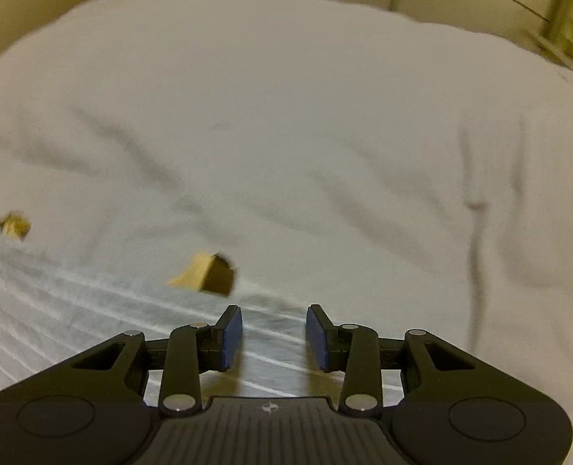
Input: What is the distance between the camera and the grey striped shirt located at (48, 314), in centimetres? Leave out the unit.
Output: 16
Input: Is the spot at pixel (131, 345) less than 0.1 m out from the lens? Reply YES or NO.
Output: YES
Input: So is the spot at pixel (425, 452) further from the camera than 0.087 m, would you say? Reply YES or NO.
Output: NO
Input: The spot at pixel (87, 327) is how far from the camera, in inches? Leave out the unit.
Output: 6
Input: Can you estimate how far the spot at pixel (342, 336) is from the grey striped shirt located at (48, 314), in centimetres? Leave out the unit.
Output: 19
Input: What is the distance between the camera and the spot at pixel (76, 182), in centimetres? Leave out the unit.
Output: 22
